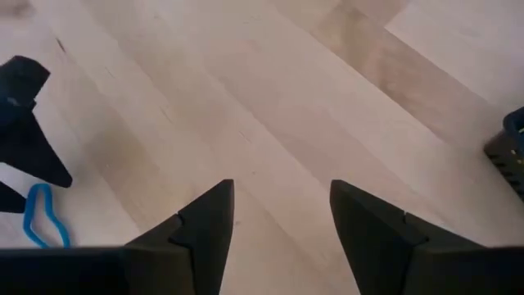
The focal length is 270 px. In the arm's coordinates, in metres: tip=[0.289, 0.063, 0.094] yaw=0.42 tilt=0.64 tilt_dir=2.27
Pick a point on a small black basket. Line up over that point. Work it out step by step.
Small black basket: at (504, 147)
Spot straight below the gripper: (300, 203)
Error right in the image ≈ 0.139 m
Error up in the image ≈ 0.037 m
Image right, in the arm's axes = (cos(yaw), sin(yaw)) = (cos(0.42), sin(0.42)) = (0.913, 0.408)
Image up, in the arm's axes = (-sin(yaw), cos(yaw)) = (-0.408, 0.913)
Move = error right · image right + error up · image up = 0.139 · (0.913, 0.408) + 0.037 · (-0.408, 0.913) = (0.112, 0.090) m
Goal = tip + move = (0.289, 0.063) + (0.112, 0.090) = (0.401, 0.153) m
Distance to move = √(0.112² + 0.090²) = 0.144 m
Lined up to begin with (within 0.02 m)? 0.144 ≥ 0.02, so no
